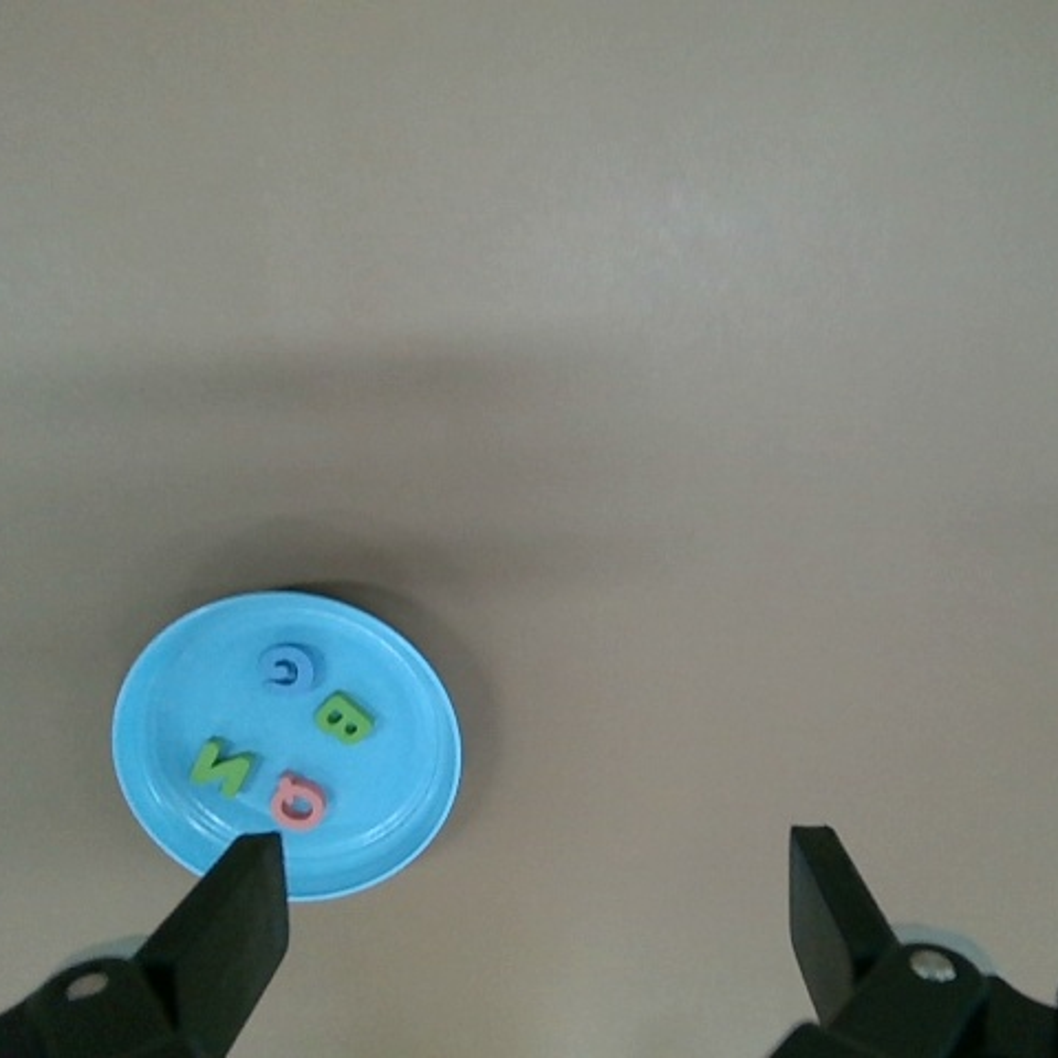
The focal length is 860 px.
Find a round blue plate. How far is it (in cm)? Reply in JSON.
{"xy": [276, 710], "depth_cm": 50.7}
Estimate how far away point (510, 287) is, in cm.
45.7
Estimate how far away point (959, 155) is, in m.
0.451
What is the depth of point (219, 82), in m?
0.426
